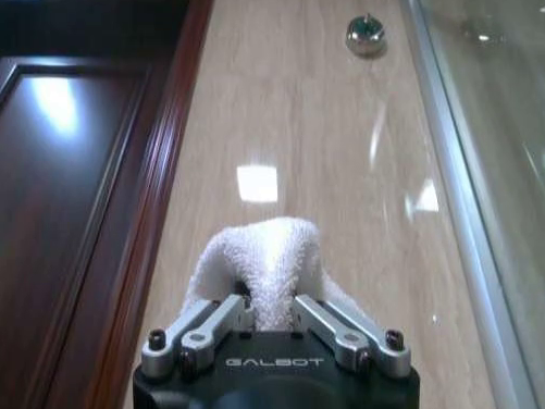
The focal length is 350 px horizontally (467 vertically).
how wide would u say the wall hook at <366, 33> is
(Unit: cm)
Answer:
About 9.4 centimetres.
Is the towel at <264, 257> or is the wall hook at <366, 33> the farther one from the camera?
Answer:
My answer is the wall hook.
